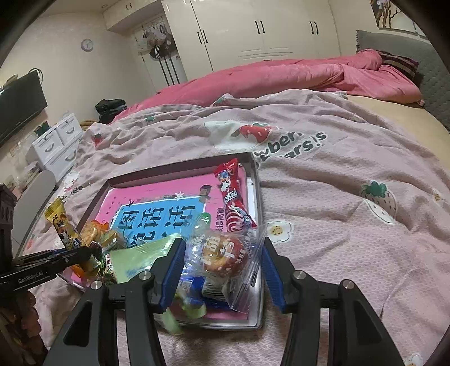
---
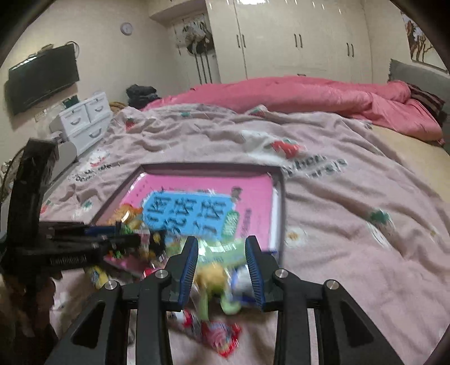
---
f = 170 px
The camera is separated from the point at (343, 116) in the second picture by 56.7cm.
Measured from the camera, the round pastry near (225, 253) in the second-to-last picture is 10.1cm away.
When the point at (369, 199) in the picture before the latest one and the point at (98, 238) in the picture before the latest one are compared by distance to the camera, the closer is the point at (369, 199) in the picture before the latest one.
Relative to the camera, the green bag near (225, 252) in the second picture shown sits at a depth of 17.5cm.
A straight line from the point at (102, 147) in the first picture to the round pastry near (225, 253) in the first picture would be 68.4cm long.
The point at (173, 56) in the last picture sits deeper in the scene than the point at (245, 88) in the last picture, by 175.0cm.
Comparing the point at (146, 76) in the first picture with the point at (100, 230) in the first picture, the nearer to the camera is the point at (100, 230) in the first picture.
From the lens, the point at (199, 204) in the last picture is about 27.7cm away.
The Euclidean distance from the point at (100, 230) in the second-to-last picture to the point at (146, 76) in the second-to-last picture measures 348.8cm.
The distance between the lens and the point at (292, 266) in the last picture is 17.7cm.
